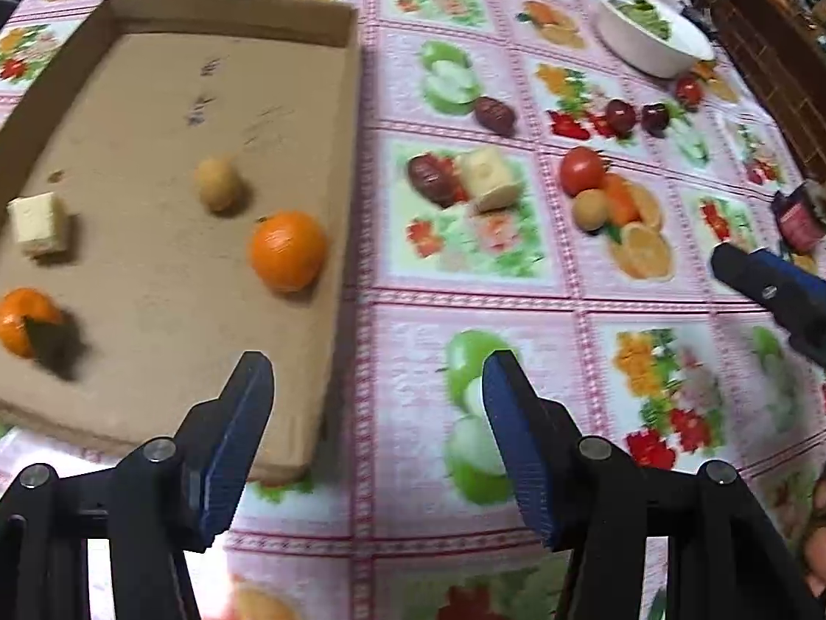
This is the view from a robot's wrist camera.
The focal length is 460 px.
Question: If the pale fruit chunk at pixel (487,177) were nudged slightly to the left from the camera's view, would the pale fruit chunk and the orange at pixel (287,250) end up closer together or further apart?
Answer: closer together

Question: If you average the pixel positions of the orange at pixel (287,250) and the pale fruit chunk, is the result to the right or left of the orange at pixel (287,250)?
Answer: right

